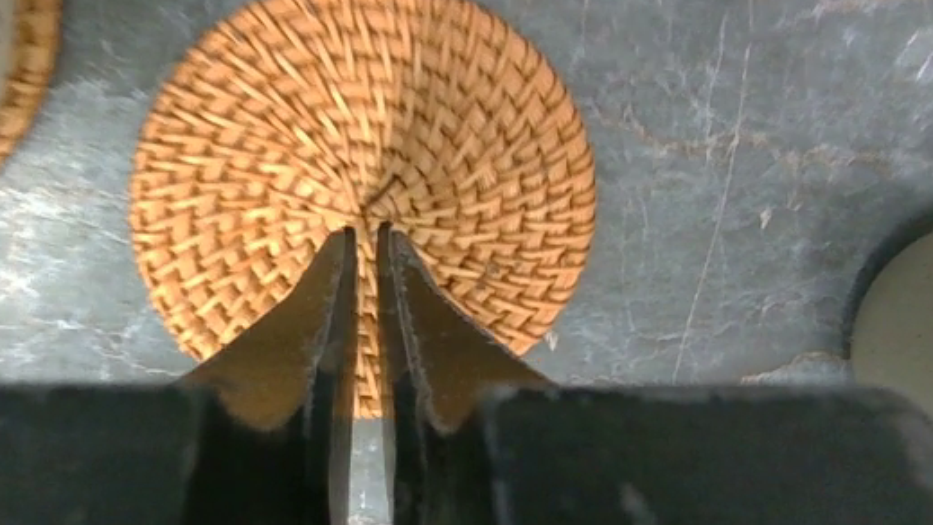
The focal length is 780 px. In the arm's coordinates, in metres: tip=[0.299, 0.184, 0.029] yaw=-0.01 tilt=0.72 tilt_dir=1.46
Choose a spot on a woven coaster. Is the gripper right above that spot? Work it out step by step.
Woven coaster: at (360, 110)
Going straight down, the gripper lands at: (361, 222)
Offset right in the picture ≈ 0.001 m
Offset up in the picture ≈ 0.024 m
Picture right, in the arm's axes = (cos(yaw), sin(yaw)) = (cos(-0.01), sin(-0.01)) = (1.000, -0.010)
Picture up, in the arm's axes = (-sin(yaw), cos(yaw)) = (0.010, 1.000)
Move = offset right * picture right + offset up * picture up = 0.001 * (1.000, -0.010) + 0.024 * (0.010, 1.000) = (0.001, 0.024) m
New position = tip + move = (0.299, 0.184) + (0.001, 0.024) = (0.300, 0.208) m
Distance to move = sqrt(0.001^2 + 0.024^2) = 0.024 m
Lined up (within 0.02 m)? 0.024 >= 0.02, so no
